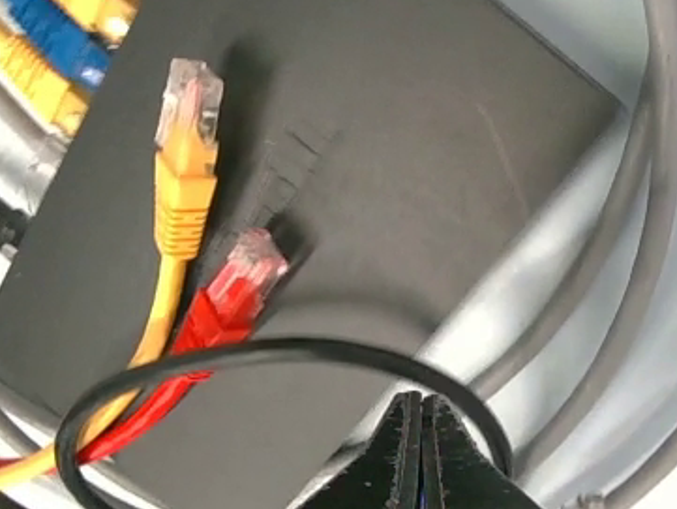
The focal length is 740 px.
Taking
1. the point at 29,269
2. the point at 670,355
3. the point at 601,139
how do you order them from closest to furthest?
the point at 601,139 < the point at 670,355 < the point at 29,269

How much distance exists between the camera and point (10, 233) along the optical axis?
21.3 centimetres

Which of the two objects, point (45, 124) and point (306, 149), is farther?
point (45, 124)

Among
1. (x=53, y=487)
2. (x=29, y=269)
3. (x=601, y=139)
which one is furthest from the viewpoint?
(x=53, y=487)

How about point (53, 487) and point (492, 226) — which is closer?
point (492, 226)

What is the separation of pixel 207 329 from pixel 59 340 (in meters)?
0.053

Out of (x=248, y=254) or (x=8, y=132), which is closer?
(x=248, y=254)

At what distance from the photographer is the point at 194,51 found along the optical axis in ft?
0.566

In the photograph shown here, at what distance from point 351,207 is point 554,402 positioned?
0.077 metres

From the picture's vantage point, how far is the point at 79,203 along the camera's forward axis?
19.6 cm

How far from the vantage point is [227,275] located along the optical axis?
0.587 ft

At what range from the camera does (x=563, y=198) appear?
17.3 cm

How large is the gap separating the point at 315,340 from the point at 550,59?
0.080 metres

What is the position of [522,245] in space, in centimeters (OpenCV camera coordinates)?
(4.6, -0.3, 17.9)

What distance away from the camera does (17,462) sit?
0.752ft

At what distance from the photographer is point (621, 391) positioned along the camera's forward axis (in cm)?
18.4

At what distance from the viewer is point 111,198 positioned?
0.193 m

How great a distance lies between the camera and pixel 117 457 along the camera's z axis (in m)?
0.224

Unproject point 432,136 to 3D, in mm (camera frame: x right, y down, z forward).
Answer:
(21, -27, 162)

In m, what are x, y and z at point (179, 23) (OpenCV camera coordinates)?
(-0.035, -0.052, 0.172)

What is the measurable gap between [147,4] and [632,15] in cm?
10.8

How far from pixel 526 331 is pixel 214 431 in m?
0.092

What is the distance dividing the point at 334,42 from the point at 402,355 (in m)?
0.070
